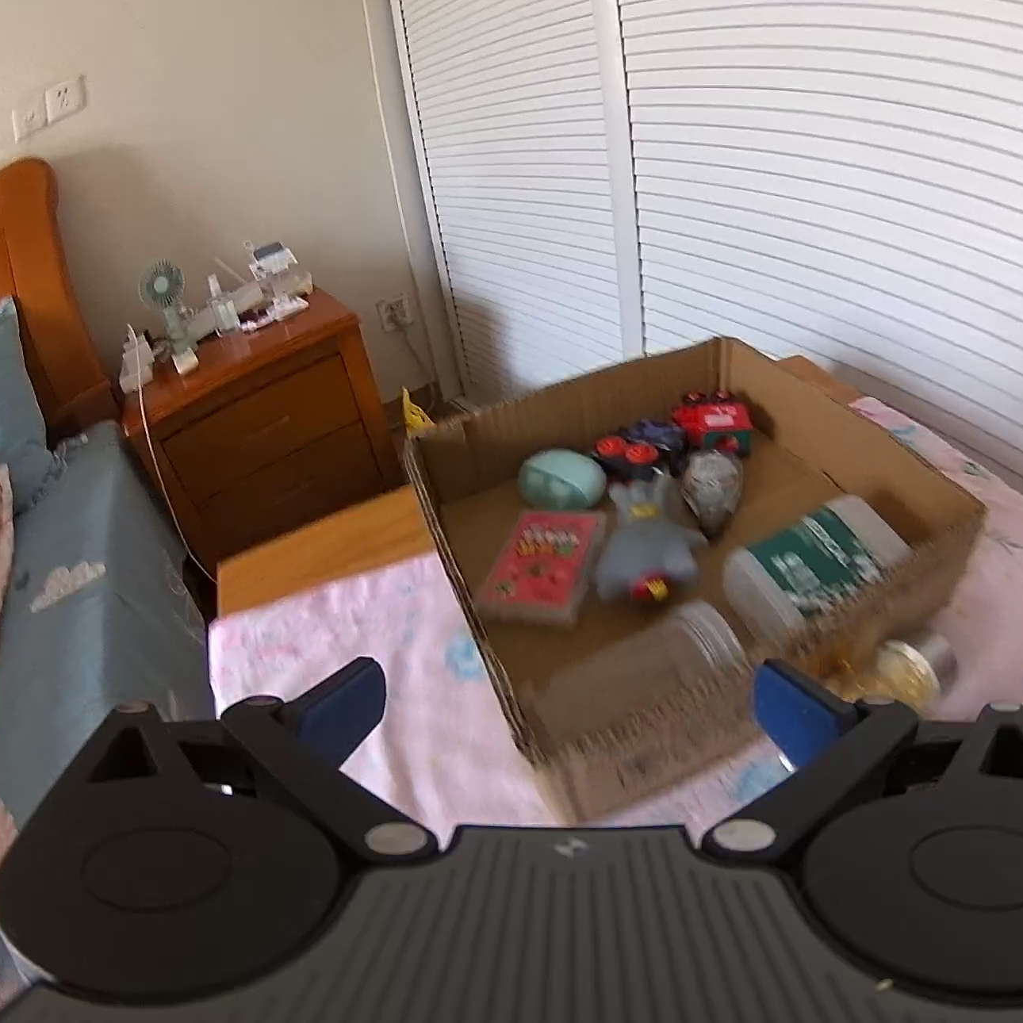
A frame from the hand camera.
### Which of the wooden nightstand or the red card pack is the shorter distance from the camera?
The red card pack

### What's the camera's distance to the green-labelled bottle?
23.4 centimeters

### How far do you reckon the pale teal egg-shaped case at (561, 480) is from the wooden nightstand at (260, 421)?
78.9 centimeters

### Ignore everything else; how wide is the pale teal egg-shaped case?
5.1 centimeters

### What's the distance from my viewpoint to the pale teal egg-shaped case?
31.8 centimeters

